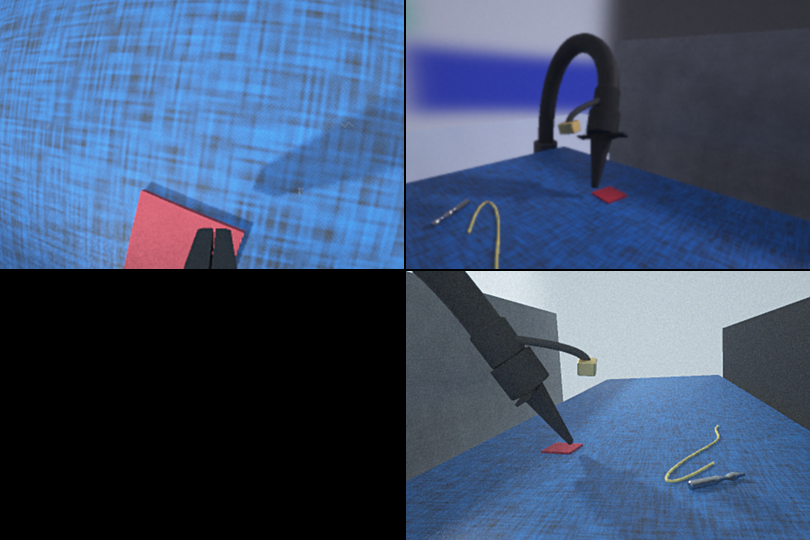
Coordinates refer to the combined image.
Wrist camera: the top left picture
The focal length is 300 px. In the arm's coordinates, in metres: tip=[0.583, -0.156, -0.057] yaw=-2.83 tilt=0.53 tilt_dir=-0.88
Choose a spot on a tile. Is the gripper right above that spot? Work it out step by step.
Tile: at (165, 243)
Going straight down, the gripper lands at: (225, 222)
Offset right in the image ≈ -0.033 m
Offset up in the image ≈ -0.014 m
Image right, in the arm's axes = (cos(yaw), sin(yaw)) = (cos(-2.83), sin(-2.83)) = (-0.952, -0.307)
Image up, in the arm's axes = (-sin(yaw), cos(yaw)) = (0.307, -0.952)
Move = offset right × image right + offset up × image up = -0.033 × (-0.952, -0.307) + (-0.014) × (0.307, -0.952) = (0.027, 0.023) m
Target = tip + move = (0.583, -0.156) + (0.027, 0.023) = (0.610, -0.133) m
Distance to move = √(0.027² + 0.023²) = 0.035 m
Lined up (within 0.02 m)? 0.035 ≥ 0.02, so no
